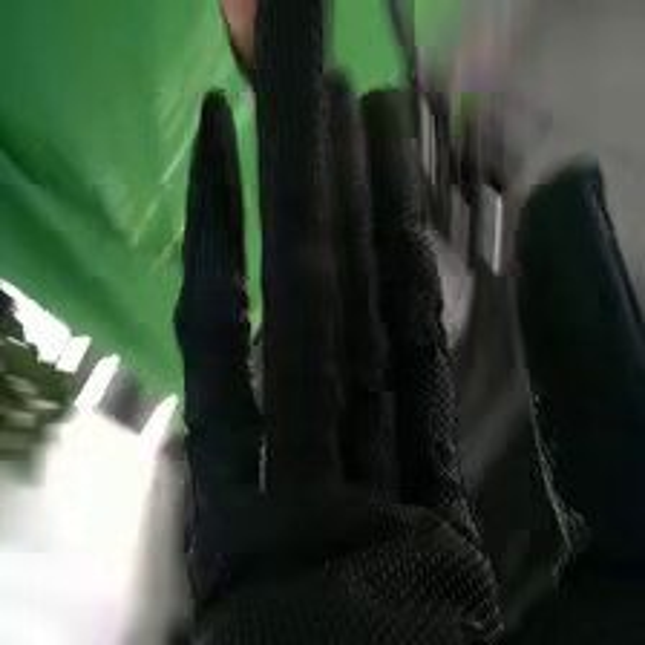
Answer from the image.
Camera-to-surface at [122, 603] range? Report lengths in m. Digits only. 2.77
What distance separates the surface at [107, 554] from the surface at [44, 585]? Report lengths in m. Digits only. 0.52
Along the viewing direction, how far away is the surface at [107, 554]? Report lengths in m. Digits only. 2.80
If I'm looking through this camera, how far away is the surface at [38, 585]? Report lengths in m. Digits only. 2.28
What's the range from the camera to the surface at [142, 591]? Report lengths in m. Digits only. 2.98
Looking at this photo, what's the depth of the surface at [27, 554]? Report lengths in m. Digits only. 2.28
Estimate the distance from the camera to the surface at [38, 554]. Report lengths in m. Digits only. 2.34
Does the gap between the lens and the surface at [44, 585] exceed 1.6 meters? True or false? True
